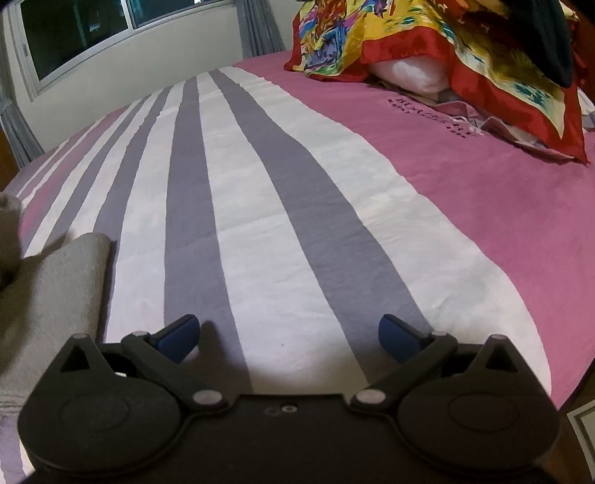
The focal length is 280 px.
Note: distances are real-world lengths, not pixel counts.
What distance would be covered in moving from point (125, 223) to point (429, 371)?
28.6 centimetres

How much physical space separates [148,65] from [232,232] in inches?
76.07

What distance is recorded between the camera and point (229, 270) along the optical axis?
18.5 centimetres

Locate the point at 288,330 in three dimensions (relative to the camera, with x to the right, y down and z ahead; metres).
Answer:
(-0.003, 0.041, 0.150)

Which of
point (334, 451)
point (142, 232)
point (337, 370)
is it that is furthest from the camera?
point (142, 232)

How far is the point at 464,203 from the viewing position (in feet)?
0.657

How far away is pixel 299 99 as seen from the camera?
410mm

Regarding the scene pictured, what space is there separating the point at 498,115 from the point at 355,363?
0.424m

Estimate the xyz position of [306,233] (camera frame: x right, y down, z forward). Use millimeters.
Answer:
(9, -17, 198)

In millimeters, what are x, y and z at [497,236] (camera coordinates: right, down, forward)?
(160, -16, 171)

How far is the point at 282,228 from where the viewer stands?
0.672ft

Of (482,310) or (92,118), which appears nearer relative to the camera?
(482,310)

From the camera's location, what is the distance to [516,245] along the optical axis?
0.161 metres

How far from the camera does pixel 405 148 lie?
0.876 feet

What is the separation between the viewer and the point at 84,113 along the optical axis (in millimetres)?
1286

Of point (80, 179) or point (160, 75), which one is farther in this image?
point (160, 75)

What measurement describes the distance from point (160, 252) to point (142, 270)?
0.022 metres

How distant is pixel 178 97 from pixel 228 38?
4.373 ft

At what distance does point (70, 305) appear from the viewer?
0.561ft

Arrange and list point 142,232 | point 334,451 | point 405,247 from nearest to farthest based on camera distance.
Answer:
point 334,451
point 405,247
point 142,232

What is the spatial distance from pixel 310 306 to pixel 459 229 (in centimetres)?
12.9

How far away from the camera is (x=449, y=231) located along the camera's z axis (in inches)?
7.09

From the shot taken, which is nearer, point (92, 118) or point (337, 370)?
point (337, 370)
